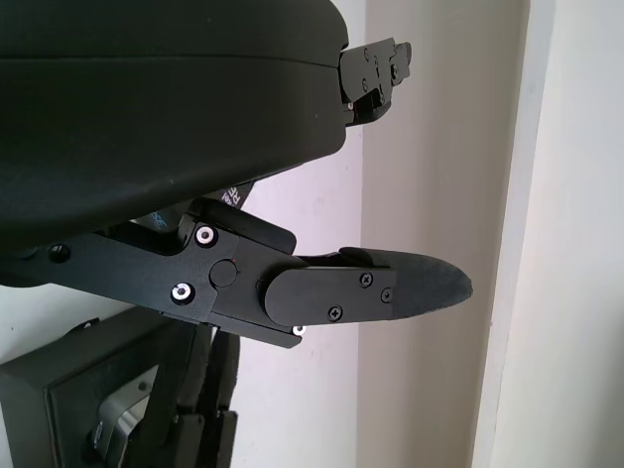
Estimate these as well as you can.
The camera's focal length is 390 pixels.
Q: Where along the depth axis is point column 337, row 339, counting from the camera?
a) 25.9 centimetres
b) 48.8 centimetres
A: b)
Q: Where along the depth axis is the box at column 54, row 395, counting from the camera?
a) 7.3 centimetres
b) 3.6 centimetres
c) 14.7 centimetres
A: c)
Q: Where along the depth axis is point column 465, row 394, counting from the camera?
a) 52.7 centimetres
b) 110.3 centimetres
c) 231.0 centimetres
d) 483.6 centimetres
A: a)
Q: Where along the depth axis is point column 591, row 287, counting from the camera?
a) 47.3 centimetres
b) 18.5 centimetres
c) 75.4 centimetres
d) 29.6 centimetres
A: a)
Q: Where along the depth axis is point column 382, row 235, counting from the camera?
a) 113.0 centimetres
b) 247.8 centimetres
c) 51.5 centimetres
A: c)
